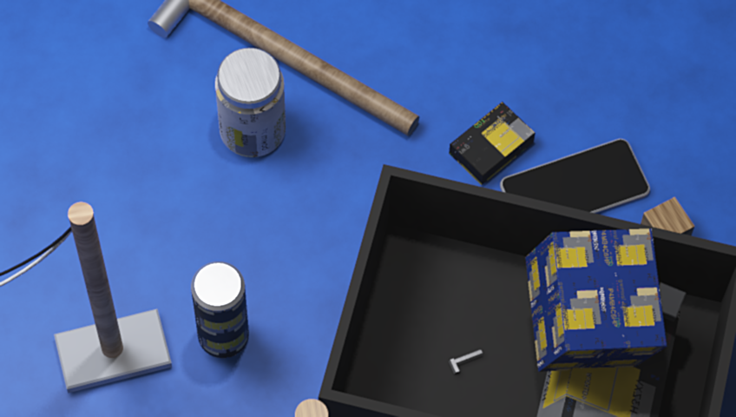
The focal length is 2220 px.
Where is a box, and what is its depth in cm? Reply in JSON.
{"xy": [595, 300], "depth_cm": 212.4}
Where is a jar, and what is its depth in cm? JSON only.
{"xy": [251, 102], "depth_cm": 228.4}
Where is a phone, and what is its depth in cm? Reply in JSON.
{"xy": [584, 179], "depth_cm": 238.0}
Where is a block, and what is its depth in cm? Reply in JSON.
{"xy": [670, 301], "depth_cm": 221.9}
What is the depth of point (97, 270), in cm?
208.1
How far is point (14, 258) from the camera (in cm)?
233.9
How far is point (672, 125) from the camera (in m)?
2.419
